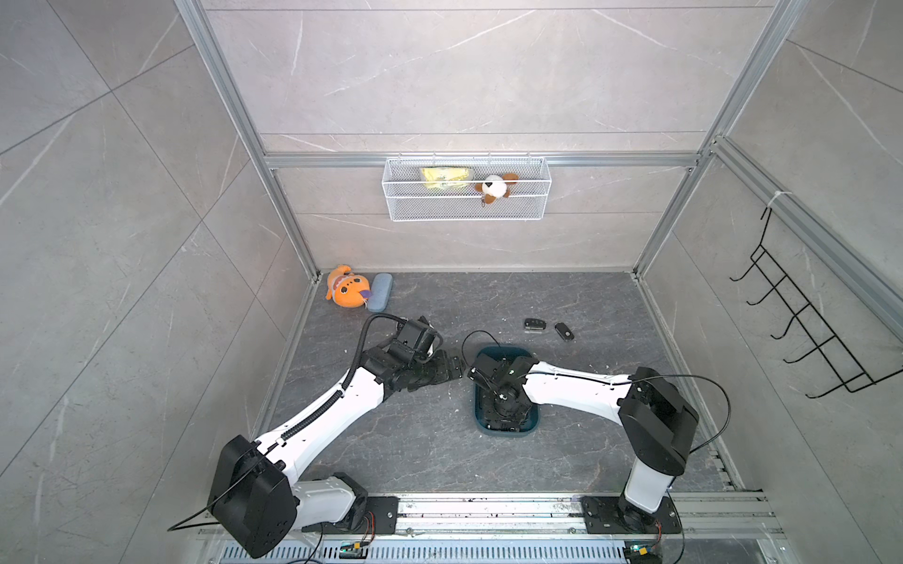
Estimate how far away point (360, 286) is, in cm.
108.8
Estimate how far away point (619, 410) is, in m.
0.473
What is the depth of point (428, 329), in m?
0.637
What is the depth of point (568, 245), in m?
1.189
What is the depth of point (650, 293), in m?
1.238
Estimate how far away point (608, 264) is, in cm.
125.3
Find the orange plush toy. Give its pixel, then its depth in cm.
(346, 288), 107.1 cm
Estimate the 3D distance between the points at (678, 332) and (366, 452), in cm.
100.0
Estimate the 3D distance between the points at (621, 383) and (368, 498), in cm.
54.0
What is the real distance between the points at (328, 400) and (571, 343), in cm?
76.5
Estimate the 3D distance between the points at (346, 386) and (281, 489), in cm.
15.1
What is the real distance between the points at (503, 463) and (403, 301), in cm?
58.4
